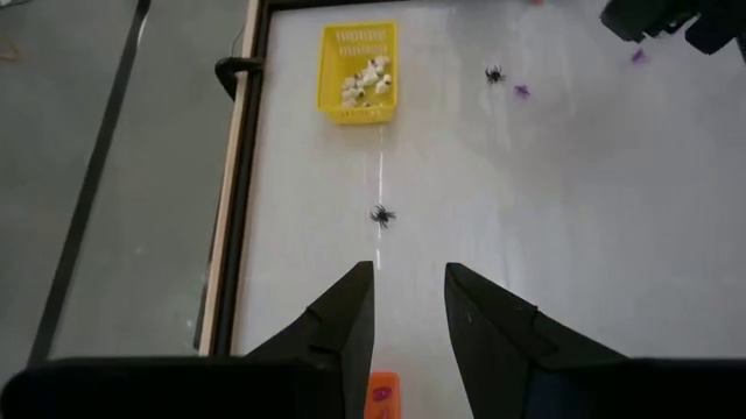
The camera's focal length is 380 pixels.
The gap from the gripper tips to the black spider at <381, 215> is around 410 mm.
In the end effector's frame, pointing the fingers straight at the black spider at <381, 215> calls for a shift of 4 mm left and 125 mm down.
